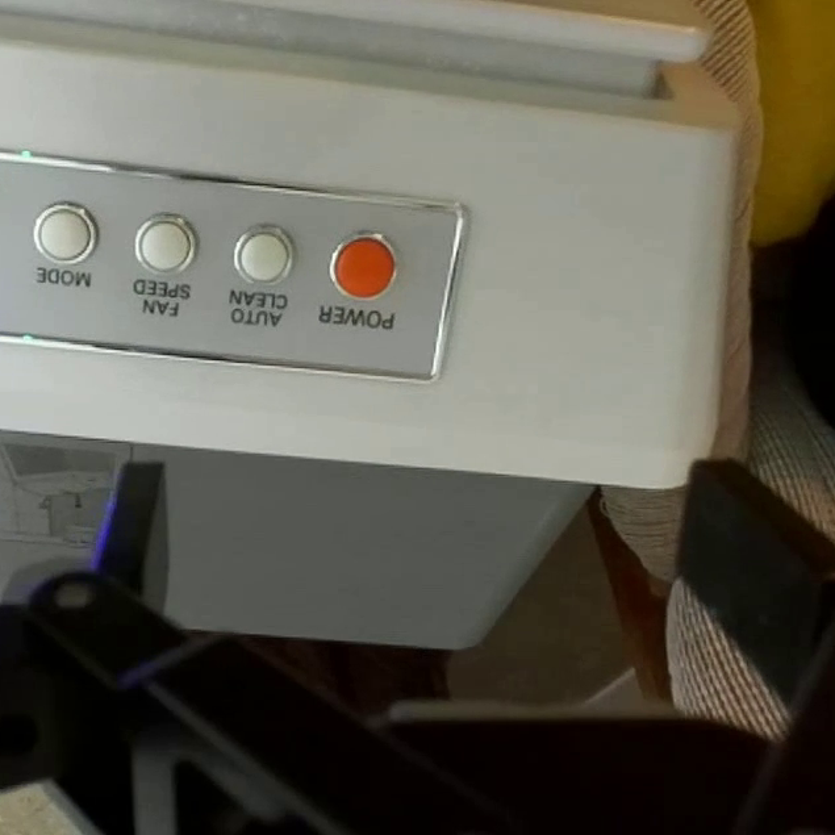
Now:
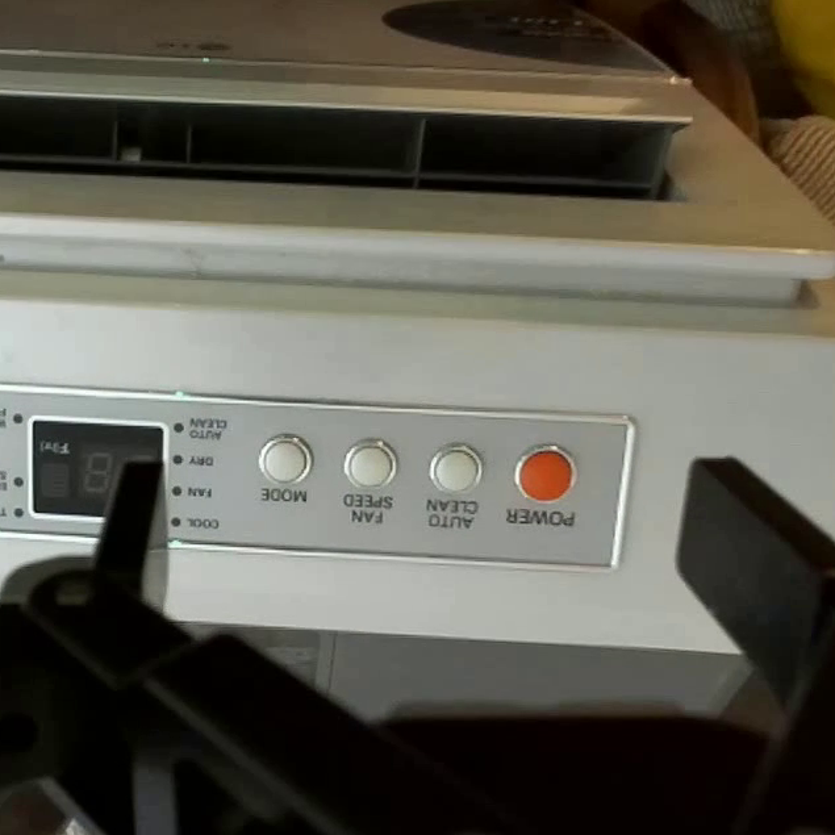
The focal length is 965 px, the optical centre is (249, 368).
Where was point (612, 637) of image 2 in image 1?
[427, 457]
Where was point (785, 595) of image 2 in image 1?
on the gripper
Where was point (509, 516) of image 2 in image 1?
[322, 314]
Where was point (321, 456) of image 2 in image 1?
[108, 232]
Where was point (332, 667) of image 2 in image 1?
hidden
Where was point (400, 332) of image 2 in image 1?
[206, 84]
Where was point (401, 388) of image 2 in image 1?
[205, 155]
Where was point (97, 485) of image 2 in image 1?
out of view
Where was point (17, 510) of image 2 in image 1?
out of view
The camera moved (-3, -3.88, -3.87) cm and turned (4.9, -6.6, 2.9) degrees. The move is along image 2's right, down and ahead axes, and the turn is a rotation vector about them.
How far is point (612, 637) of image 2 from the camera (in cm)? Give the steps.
In image 1: (427, 457)
Lens distortion: small
With the camera's turn undone = (427, 457) rotated by (-4.9, 6.6, -2.9) degrees = (554, 533)
Shift in y = 533 - 637 = -104 px
Pixels from centre = 533 - 368 = 165 px
Depth = (focal length * move down - pixels from centre * move ahead) / shift = (965 * (-3.88) - 165 * (-3.87)) / (-104) = (-3744.2 - (-638.55)) / (-104) = -3105.65 / (-104) = 29.9 cm
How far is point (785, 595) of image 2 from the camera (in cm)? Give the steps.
In image 1: it moves with the camera, so can't triangulate
Depth by eye: about 13.0 cm
